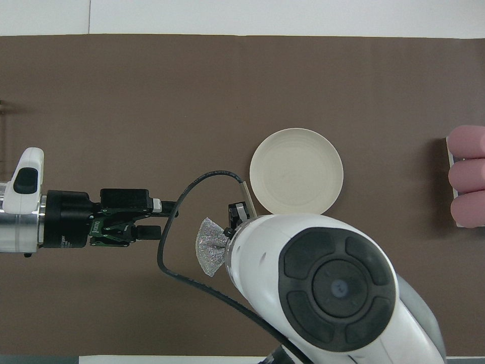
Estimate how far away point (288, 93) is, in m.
0.885
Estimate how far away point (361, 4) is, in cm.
91.6
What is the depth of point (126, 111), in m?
0.881
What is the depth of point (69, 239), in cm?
43.5
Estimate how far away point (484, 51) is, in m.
0.889
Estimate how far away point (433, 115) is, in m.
0.879
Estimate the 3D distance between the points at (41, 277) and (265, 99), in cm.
69.7
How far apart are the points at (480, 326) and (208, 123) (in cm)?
81.1
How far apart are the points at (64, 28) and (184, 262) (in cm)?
68.2
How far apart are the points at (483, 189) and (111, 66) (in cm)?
90.5
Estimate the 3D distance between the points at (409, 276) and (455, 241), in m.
0.142
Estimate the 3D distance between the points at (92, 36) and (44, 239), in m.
0.658
